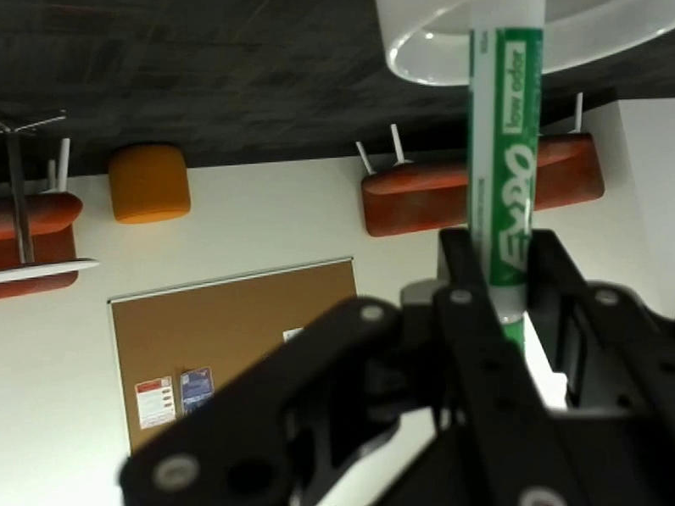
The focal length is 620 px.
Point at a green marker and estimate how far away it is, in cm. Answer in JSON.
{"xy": [505, 151], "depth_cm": 14.6}
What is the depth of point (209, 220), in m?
4.283
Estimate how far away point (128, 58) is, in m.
2.387
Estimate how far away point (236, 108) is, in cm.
325.2
